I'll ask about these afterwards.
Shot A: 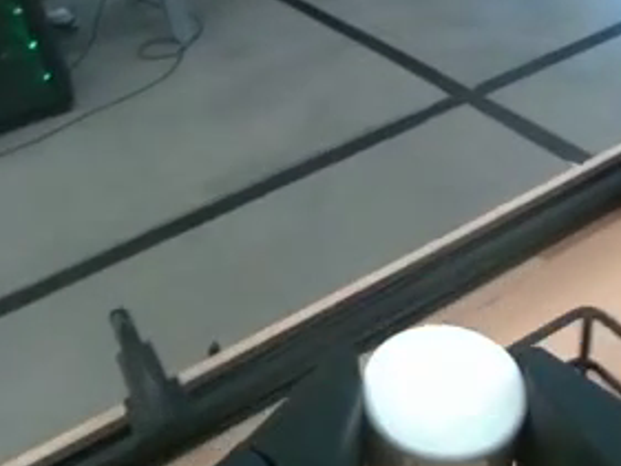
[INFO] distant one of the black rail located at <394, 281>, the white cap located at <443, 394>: The black rail
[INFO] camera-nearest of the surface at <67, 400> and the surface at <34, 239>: The surface at <67, 400>
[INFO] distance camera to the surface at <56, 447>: 0.3 meters
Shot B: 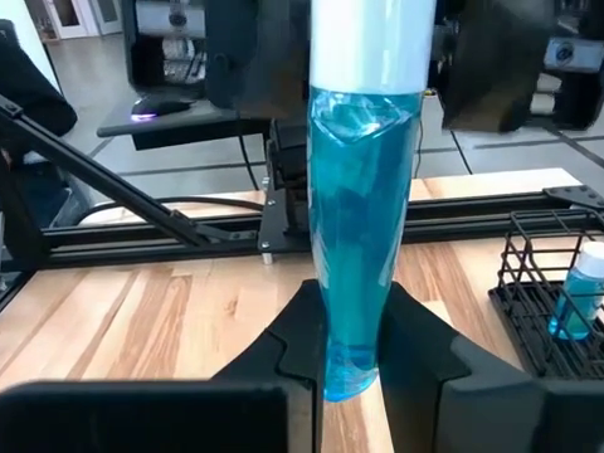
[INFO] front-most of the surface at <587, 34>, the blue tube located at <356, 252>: The blue tube located at <356, 252>
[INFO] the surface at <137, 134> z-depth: 0.8 meters
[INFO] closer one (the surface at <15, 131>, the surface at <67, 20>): The surface at <15, 131>
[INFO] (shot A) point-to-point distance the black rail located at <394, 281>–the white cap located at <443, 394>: 0.3 meters
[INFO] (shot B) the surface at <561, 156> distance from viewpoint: 2.7 meters
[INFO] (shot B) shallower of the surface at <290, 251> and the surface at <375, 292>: The surface at <375, 292>
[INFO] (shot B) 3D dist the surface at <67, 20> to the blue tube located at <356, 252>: 5.8 meters
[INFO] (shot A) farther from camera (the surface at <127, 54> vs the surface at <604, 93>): The surface at <127, 54>
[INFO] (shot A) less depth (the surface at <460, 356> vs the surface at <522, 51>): The surface at <460, 356>
